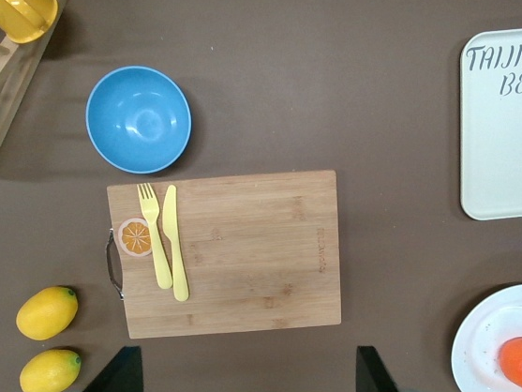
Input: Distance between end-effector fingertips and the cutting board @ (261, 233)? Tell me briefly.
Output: The fingertips are 37.3 centimetres from the cutting board.
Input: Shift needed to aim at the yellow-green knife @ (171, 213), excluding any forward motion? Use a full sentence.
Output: The move is 13.7 centimetres to the left and 3.6 centimetres up.
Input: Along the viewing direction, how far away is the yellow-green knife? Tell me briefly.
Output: Maybe 52.5 centimetres.
